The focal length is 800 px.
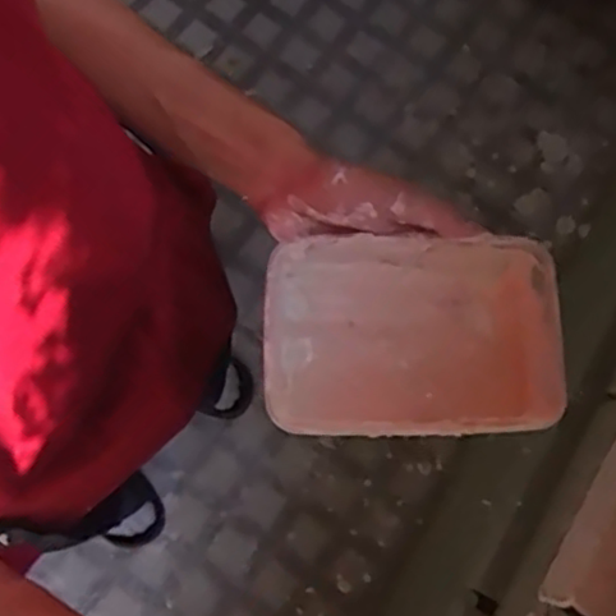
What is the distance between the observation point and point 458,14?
1730mm

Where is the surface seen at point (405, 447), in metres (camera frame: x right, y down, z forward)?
(0.186, 0.266, 1.529)

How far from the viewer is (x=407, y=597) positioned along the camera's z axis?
57.68 inches

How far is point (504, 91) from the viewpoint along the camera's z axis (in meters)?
1.711

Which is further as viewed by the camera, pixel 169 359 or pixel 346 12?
pixel 346 12

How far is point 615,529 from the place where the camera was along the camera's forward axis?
72.1 centimetres

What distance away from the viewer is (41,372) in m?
0.430

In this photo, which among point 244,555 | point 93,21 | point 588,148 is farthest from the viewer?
point 588,148

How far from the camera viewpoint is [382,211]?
456 millimetres

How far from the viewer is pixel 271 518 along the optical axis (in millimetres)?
1488

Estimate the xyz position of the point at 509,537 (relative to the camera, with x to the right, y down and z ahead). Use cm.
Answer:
(24.4, 27.8, 97.8)

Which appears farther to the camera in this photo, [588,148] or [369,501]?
[588,148]

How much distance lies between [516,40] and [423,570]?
1.114 m

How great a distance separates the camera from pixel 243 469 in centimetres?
150.1

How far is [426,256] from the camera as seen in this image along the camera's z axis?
0.498 metres

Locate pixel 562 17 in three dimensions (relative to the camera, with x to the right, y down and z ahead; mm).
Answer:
(579, -660, 1813)

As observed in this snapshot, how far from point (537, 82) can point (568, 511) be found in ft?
3.631

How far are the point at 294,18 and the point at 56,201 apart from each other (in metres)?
1.491

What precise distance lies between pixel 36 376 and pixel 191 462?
109.6cm

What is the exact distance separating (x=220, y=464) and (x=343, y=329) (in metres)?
1.054

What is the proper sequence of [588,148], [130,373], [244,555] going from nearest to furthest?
[130,373] → [244,555] → [588,148]

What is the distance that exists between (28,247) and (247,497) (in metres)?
1.193

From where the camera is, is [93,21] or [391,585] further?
[391,585]
